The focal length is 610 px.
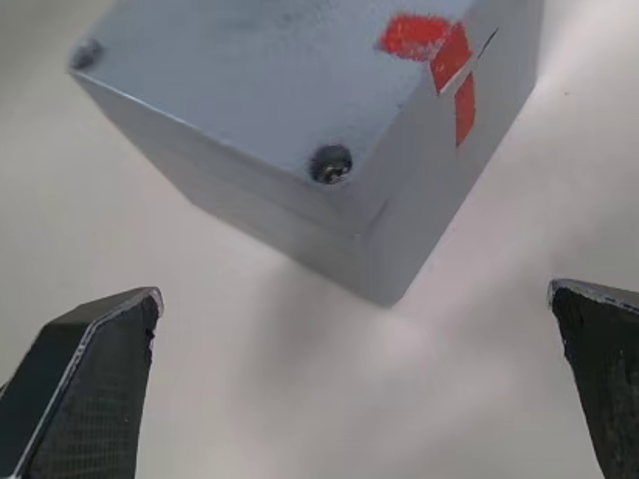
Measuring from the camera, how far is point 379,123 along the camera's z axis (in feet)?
0.337

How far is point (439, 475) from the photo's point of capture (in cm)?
12.4

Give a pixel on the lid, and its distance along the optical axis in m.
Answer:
(286,41), 0.117 m

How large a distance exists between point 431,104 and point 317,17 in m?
0.028

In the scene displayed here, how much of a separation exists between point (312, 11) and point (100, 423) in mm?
85

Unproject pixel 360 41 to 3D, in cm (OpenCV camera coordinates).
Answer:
(0.7, -3.6, 11.2)

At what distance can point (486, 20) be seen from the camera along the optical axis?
0.384 feet

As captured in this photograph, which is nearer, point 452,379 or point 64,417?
point 64,417

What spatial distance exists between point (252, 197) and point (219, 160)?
1.2cm

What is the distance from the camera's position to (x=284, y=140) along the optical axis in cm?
10.7

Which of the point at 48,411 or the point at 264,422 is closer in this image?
the point at 48,411

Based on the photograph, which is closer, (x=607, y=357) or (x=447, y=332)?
(x=607, y=357)

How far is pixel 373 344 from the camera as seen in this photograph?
145mm

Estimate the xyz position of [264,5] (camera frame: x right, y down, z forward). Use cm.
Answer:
(-1.1, -4.7, 12.3)

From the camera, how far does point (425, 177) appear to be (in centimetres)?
12.6

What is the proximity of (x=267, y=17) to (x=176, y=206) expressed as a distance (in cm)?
7.1

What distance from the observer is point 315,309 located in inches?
6.02

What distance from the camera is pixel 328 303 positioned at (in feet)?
0.502
